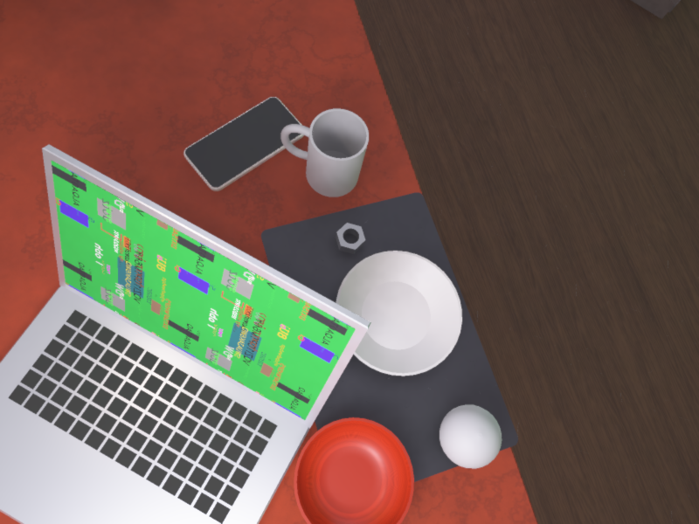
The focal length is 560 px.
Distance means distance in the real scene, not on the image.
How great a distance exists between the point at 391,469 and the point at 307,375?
15.5cm

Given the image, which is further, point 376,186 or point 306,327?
point 376,186

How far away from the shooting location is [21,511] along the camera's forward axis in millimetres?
557

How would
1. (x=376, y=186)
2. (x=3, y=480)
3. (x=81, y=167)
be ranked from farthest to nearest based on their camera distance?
(x=376, y=186), (x=3, y=480), (x=81, y=167)

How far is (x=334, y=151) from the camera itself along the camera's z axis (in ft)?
2.440

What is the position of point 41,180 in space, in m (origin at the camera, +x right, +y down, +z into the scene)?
(-0.380, -0.101, 0.687)

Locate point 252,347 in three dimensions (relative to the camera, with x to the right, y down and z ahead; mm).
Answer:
(-98, 85, 559)

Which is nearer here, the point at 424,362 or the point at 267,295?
the point at 267,295

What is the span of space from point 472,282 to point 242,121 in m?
1.016

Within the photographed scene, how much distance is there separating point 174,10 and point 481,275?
3.606 ft

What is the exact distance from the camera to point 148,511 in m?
0.570

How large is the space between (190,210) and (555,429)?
3.919ft

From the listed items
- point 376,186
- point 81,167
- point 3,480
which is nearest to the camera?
point 81,167

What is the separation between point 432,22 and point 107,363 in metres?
1.671

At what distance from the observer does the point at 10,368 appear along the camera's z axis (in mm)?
600

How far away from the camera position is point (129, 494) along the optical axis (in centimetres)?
57.3

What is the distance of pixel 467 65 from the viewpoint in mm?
1847

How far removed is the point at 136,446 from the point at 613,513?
1308 mm

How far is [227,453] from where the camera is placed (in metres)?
0.596

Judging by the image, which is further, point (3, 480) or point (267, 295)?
point (3, 480)

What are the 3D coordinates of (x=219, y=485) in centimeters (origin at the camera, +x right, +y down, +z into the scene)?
(-13.6, 23.4, 58.5)

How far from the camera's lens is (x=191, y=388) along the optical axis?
24.17 inches

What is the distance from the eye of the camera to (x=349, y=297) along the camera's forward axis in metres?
0.665
